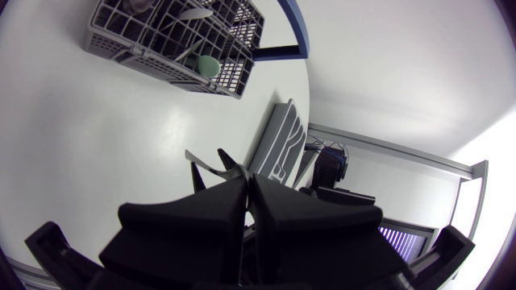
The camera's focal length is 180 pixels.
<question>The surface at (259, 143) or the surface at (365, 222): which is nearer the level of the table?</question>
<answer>the surface at (259, 143)</answer>
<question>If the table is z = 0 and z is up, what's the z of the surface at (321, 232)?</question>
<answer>about 27.8 cm</answer>
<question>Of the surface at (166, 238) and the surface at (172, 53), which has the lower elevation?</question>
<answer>the surface at (172, 53)</answer>
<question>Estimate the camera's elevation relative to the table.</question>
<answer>about 27.9 cm</answer>
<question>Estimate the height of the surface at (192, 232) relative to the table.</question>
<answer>about 25.3 cm</answer>
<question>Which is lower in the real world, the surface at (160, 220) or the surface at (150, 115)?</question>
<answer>the surface at (150, 115)</answer>
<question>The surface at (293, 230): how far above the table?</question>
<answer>about 27.2 cm</answer>
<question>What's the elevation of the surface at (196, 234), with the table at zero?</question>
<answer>about 25.4 cm</answer>
